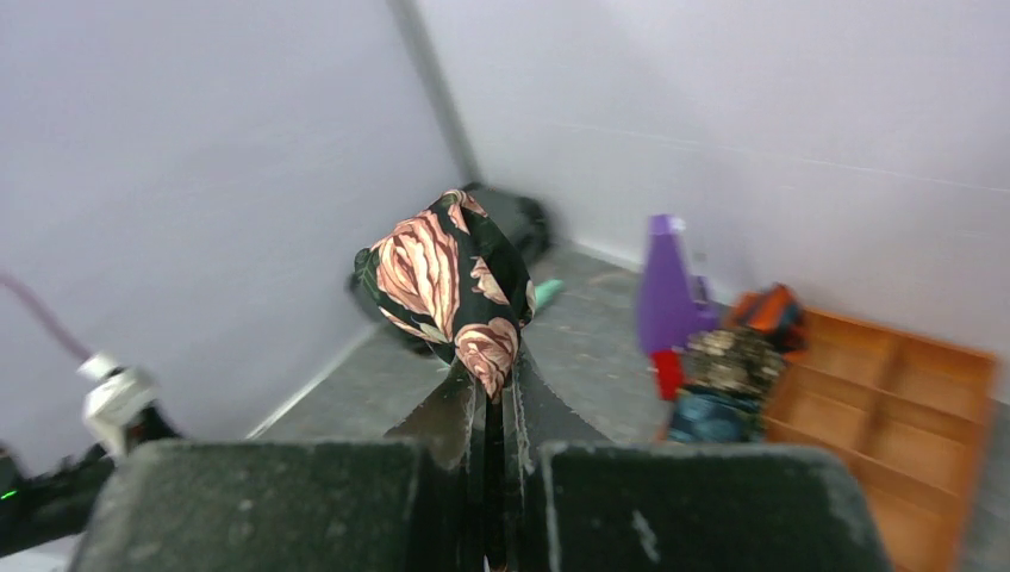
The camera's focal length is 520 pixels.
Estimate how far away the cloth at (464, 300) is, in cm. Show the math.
Physical size ~ 4.2 cm
Edge pixels: (400, 222), (514, 360)
Apparent size = sqrt((514 - 400)**2 + (360 - 222)**2) = 179 px
Distance from the camera = focal length * physical size / apparent size = 520 * 4.2 / 179 = 12.2 cm
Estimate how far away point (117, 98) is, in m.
0.641
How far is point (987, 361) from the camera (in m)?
0.534
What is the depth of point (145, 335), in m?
0.753
